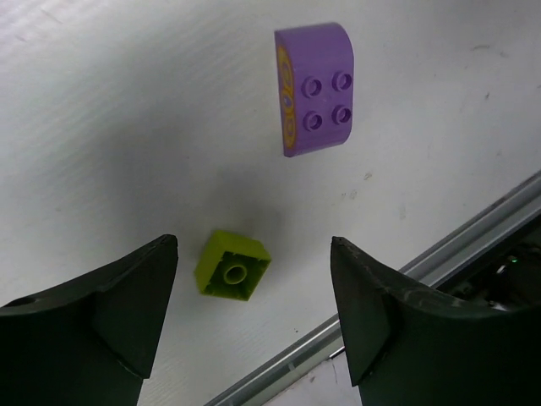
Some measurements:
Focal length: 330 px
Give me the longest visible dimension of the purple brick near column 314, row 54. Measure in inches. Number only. 2.3
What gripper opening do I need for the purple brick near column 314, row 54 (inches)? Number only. 1.4
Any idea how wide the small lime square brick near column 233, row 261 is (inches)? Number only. 1.4
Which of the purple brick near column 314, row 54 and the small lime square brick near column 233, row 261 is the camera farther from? small lime square brick
